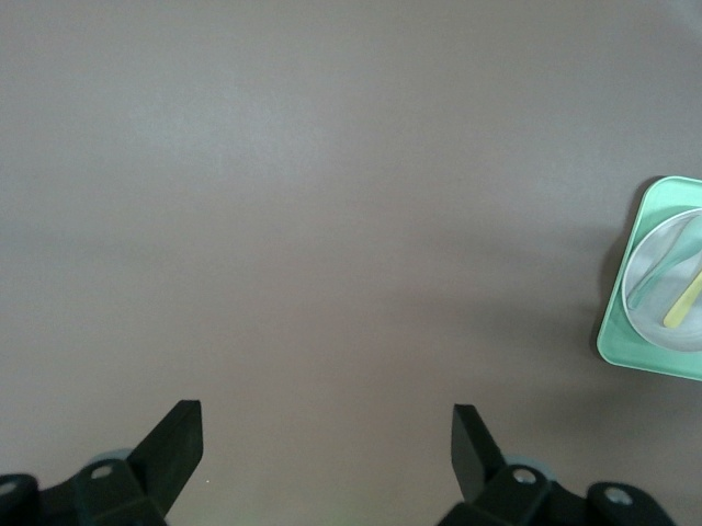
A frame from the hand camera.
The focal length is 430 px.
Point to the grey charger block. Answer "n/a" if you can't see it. n/a
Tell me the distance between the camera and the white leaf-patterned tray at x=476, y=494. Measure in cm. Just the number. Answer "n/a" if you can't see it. n/a
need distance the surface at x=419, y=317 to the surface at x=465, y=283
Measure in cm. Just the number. 7.9
